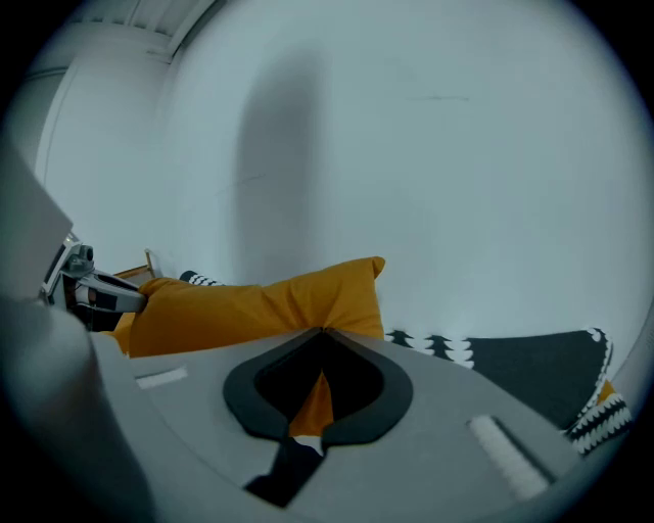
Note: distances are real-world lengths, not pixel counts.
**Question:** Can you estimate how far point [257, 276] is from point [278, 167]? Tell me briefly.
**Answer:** Straight line: 11.1 inches.

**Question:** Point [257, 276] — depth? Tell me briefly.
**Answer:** Point [257, 276] sits about 16.0 inches away.

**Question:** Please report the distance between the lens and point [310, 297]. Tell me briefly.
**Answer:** 5.2 inches or so.

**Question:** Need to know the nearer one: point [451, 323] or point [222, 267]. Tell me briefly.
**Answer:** Point [451, 323] sits closer.

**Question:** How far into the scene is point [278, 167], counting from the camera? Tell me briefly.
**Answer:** That's 11.8 inches.

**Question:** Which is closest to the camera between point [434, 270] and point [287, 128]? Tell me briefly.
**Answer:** Point [434, 270] is the nearer one.

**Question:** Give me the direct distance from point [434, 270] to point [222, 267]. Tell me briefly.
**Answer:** Roughly 24.1 inches in a straight line.

